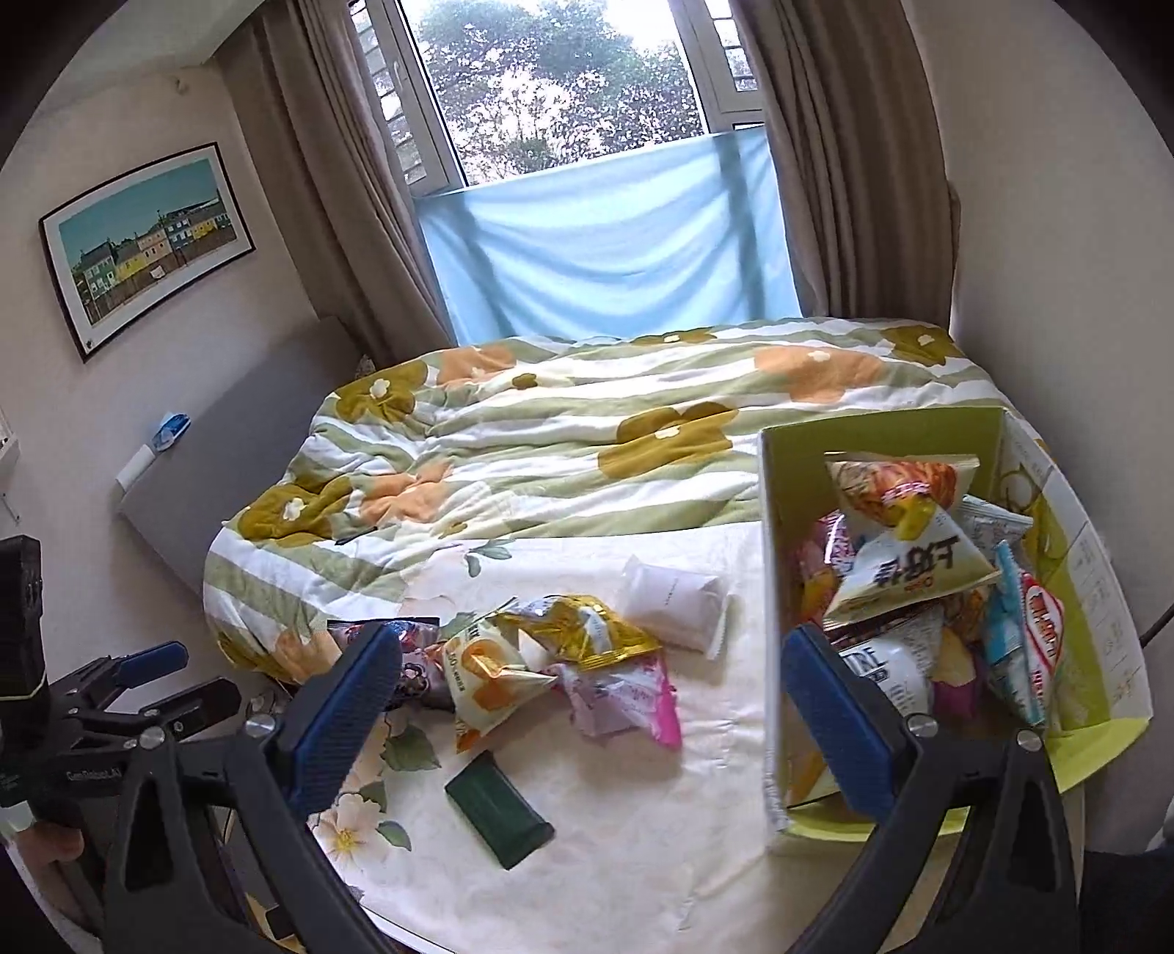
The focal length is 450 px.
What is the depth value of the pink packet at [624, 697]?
29.3 centimetres

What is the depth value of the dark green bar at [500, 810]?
27.2 centimetres

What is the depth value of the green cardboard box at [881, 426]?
30.9 centimetres

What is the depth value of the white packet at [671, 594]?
35.5 centimetres

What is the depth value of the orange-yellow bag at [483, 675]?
31.1 centimetres

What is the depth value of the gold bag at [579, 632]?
31.6 centimetres

